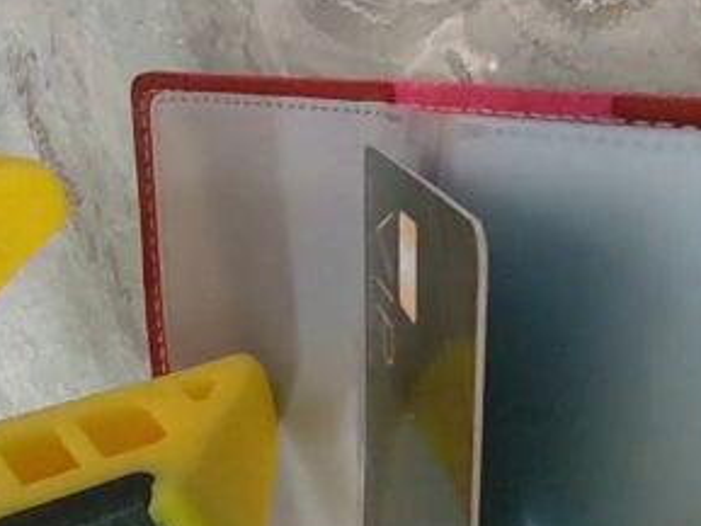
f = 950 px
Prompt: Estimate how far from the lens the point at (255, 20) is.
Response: Somewhere near 16.7 centimeters.

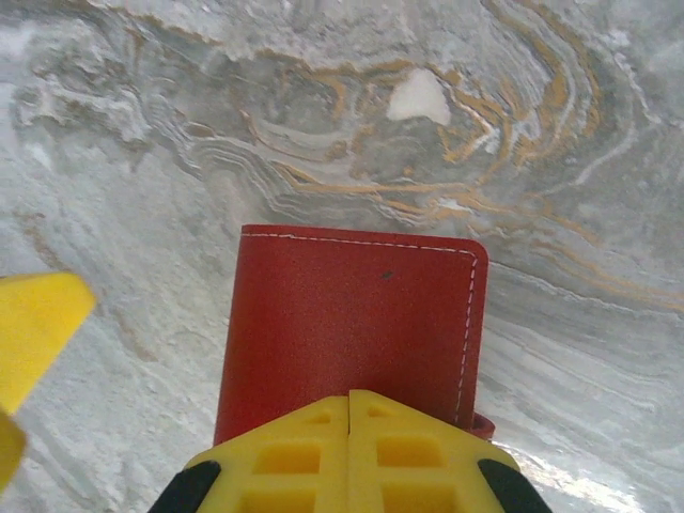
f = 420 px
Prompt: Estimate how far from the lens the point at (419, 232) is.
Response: Somewhere near 14.3 centimeters.

